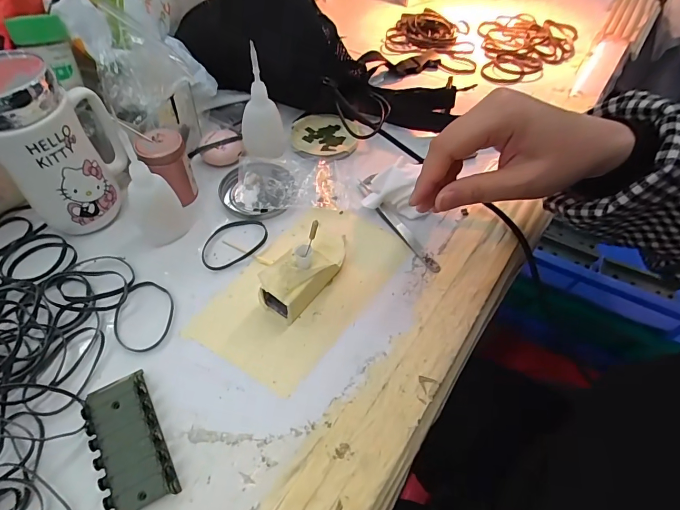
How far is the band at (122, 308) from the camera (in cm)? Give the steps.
Endpoints: (143, 280), (143, 353)
True size ~ 6.2 cm
Apparent size = 353 - 280 = 73 px
Focal length ~ 380 px
Depth = focal length * true size / apparent size = 380 * 6.2 / 73 = 32.3 cm
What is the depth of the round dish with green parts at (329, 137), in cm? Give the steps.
Endpoints: (290, 140), (358, 140)
True size ~ 8.1 cm
Apparent size = 358 - 290 = 68 px
Depth = focal length * true size / apparent size = 380 * 8.1 / 68 = 45.3 cm
